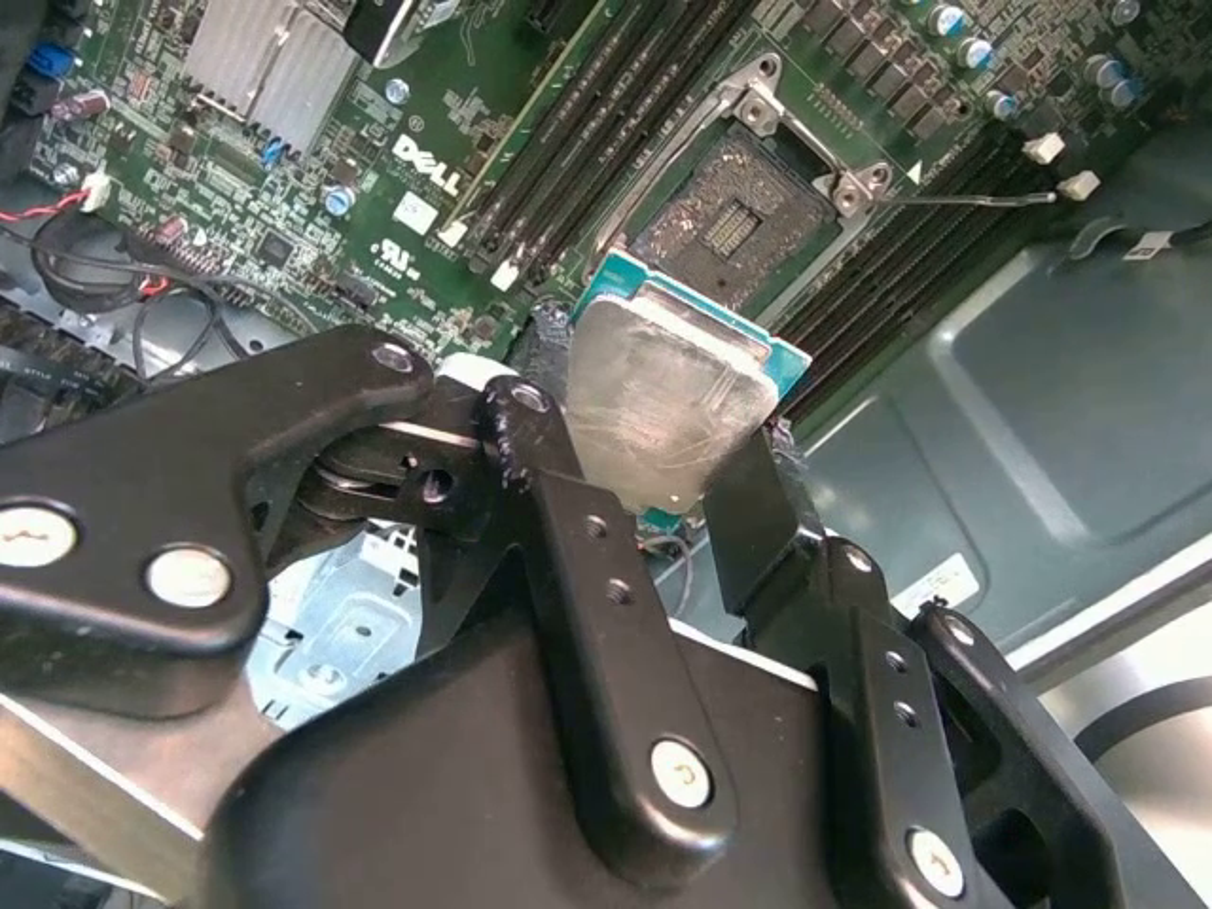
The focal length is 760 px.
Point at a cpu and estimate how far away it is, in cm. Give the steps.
Location: (667, 379)
Edge pixels: (570, 347), (739, 444)
Size in the image = √((739 - 570)² + (444 - 347)²) = 195 px
True size ≈ 3.9 cm
Distance = focal length · true size / size in the image = 760 · 3.9 / 195 = 15.2 cm
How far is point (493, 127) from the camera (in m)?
0.26
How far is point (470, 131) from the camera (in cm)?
26.0
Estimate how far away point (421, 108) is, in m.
0.26
